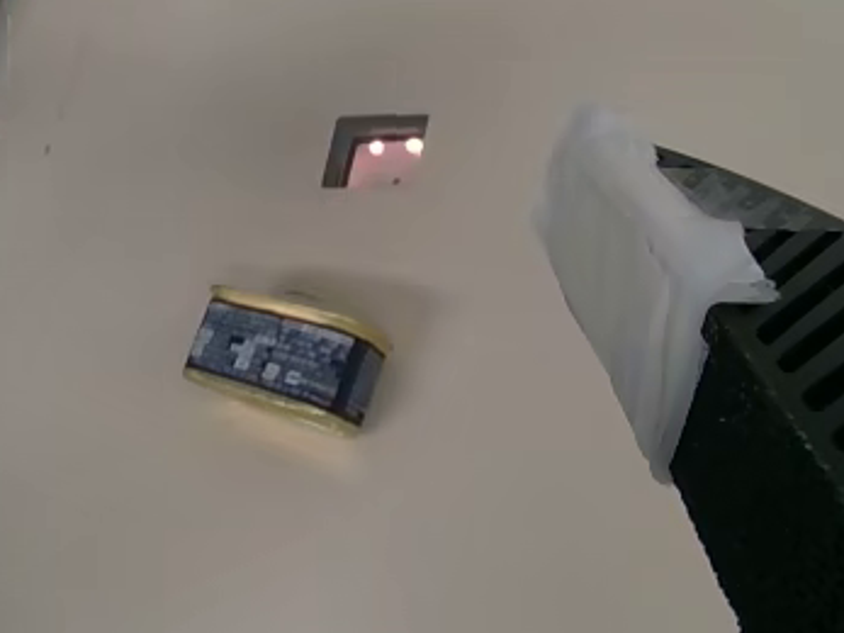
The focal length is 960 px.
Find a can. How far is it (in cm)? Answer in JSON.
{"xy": [295, 359], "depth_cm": 46.7}
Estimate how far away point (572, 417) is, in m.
0.451
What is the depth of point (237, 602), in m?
0.472
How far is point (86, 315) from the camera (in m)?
0.602
